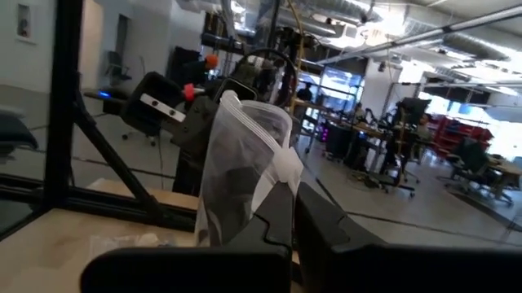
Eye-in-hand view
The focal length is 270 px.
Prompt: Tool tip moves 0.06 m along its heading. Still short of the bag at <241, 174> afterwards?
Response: No

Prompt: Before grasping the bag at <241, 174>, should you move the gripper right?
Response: No

